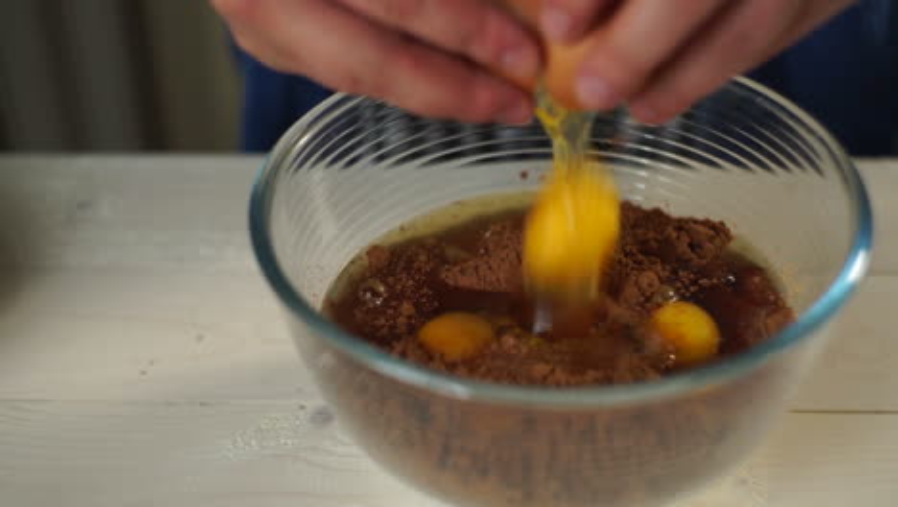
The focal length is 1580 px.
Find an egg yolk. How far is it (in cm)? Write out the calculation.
Pixel: (570, 233)
Opposite edges: (553, 292), (593, 162)
Span in the image = sqrt((593 - 553)^2 + (292 - 162)^2) = 136 px
True span: about 5.0 cm
Depth = focal length * true span / span in the image = 1580 * 5.0 / 136 = 58.1 cm
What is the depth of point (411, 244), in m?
0.61
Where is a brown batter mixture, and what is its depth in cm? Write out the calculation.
Pixel: (599, 335)
Opposite edges: (327, 304), (779, 296)
Span in the image = sqrt((779 - 327)^2 + (304 - 296)^2) = 452 px
True span: about 16.5 cm
Depth = focal length * true span / span in the image = 1580 * 16.5 / 452 = 57.7 cm
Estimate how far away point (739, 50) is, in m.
0.50
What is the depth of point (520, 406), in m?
0.48
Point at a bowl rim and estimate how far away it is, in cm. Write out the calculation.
Pixel: (561, 394)
Opposite edges: (267, 279), (854, 290)
Span in the image = sqrt((854 - 267)^2 + (290 - 279)^2) = 587 px
True span: about 18.1 cm
Depth = focal length * true span / span in the image = 1580 * 18.1 / 587 = 48.7 cm
